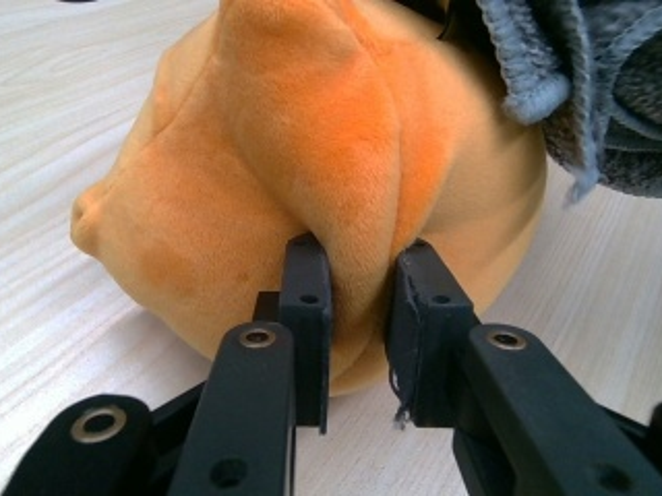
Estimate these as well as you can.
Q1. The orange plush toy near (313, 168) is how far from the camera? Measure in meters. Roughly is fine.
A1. I'd estimate 0.09 meters.

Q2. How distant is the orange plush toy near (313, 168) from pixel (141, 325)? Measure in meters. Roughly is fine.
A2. I'd say 0.11 meters.

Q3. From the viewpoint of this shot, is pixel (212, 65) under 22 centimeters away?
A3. yes

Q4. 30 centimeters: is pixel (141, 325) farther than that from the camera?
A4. no

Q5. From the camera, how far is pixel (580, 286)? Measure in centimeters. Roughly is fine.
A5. About 22 centimeters from the camera.

